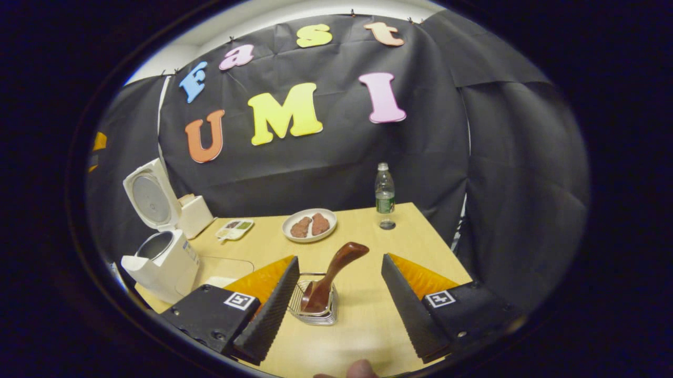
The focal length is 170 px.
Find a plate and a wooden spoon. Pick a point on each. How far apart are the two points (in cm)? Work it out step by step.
Plate: pixel (307, 213), depth ≈ 65.4 cm
Wooden spoon: pixel (316, 295), depth ≈ 20.9 cm
Difference in the image plane ≈ 12.1 cm
Depth difference = 65.4 - 20.9 = 44.5 cm
Distance = sqrt(difference in the image plane^2 + depth difference^2) = sqrt(12.1^2 + 44.5^2) = 46.1 cm
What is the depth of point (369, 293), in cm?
28.3
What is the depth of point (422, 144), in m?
0.68
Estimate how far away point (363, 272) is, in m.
0.35
